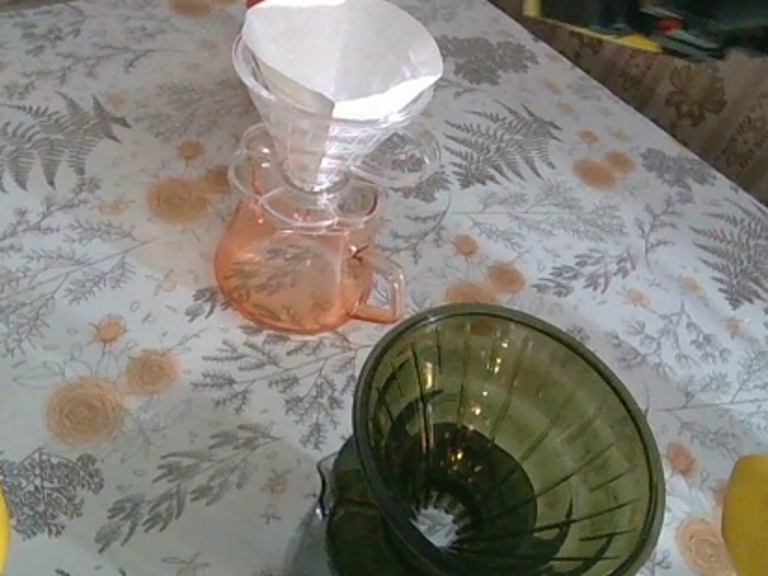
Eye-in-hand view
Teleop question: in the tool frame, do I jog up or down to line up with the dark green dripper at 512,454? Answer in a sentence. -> In the end effector's frame, the vertical direction toward the dark green dripper at 512,454 is down.
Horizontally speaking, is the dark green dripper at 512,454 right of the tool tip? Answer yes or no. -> yes
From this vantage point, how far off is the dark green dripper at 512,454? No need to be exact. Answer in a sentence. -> The dark green dripper at 512,454 sits about 287 mm away.
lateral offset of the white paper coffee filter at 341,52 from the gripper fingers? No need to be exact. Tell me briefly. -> About 8 mm to the left, I think.
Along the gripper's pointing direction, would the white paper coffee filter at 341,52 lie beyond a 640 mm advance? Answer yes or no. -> no
